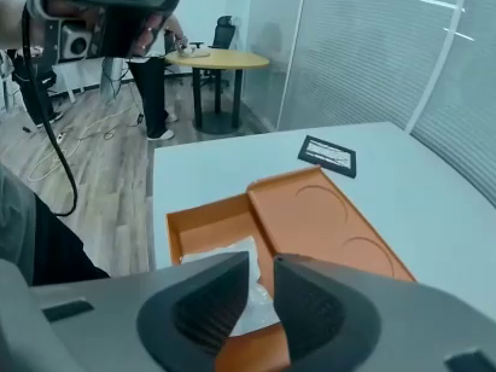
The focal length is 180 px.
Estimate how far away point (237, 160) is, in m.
0.43
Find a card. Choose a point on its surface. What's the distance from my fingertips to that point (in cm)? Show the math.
Where the fingertips would meet: at (248, 248), depth: about 10.7 cm
Card: at (328, 153), depth: about 47.6 cm
Forward = object depth - fingertip depth = 47.6 - 10.7 = 36.9 cm
Right of the fingertips: about 19.5 cm
Down from the fingertips: about -7.6 cm
Distance = sqrt(forward^2 + right^2 + down^2) = sqrt(36.9^2 + 19.5^2 + (-7.6)^2) = 42.4 cm
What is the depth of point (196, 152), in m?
0.43
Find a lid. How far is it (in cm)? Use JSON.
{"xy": [325, 218], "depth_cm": 24.5}
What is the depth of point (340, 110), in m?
1.09
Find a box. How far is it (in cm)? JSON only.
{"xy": [200, 218], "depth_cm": 26.7}
